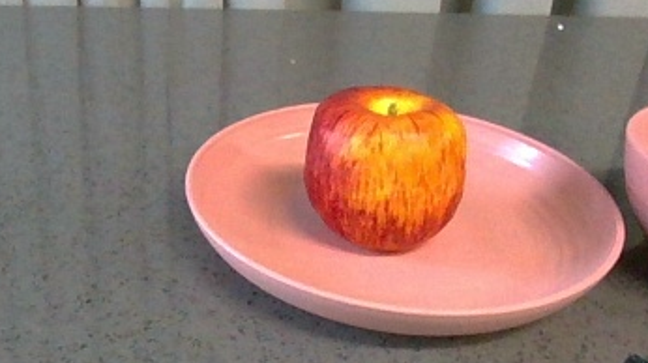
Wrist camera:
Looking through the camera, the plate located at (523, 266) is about 329 mm away.
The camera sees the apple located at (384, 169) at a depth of 300 mm.
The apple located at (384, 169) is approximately 67 mm in width.
